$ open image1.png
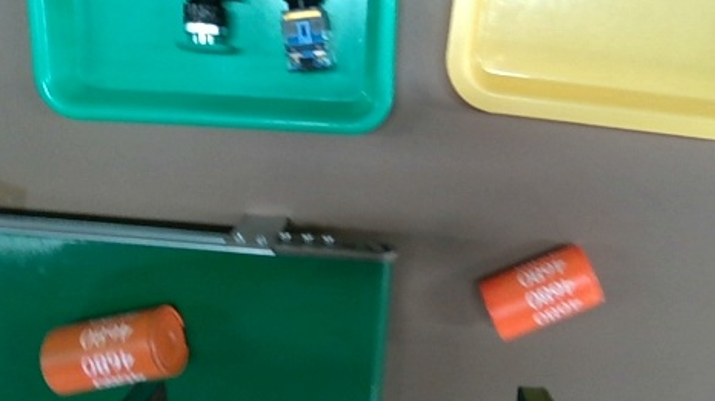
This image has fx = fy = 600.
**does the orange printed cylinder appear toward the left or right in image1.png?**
Right

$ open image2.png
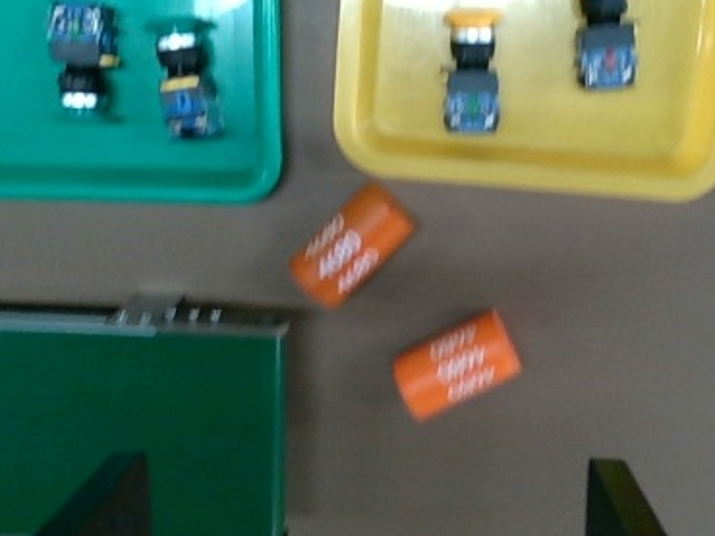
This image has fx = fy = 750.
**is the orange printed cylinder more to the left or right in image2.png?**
Right

